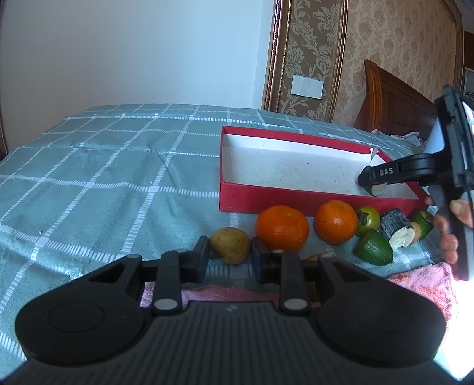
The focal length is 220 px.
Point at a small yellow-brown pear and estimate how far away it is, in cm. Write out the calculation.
Location: (230, 245)
Opposite edges: (230, 227), (230, 265)
Apparent size = 265 − 227 = 38 px
Actual size ≈ 2.7 cm
Distance from the camera = focal length × actual size / apparent size = 220 × 2.7 / 38 = 15.6 cm
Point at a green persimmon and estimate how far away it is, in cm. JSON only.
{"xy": [368, 216], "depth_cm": 18.9}
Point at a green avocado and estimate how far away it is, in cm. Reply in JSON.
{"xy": [372, 248], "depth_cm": 16.1}
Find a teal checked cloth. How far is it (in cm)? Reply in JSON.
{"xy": [104, 184], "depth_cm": 23.8}
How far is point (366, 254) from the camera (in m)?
0.164
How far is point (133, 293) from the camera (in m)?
0.073
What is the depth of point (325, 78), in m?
0.879
